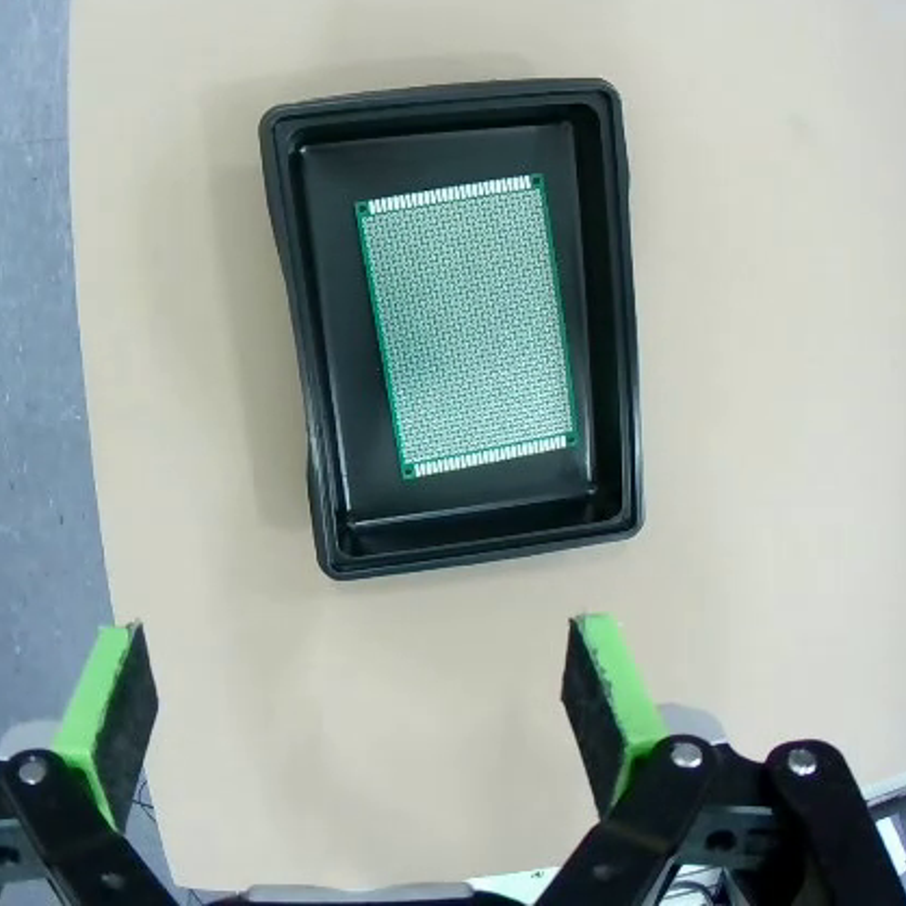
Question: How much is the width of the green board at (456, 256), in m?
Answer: It's about 0.080 m across.

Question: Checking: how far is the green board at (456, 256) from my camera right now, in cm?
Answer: Roughly 31.9 cm from the viewpoint.

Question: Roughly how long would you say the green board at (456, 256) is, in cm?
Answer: It comes to about 11.8 cm.

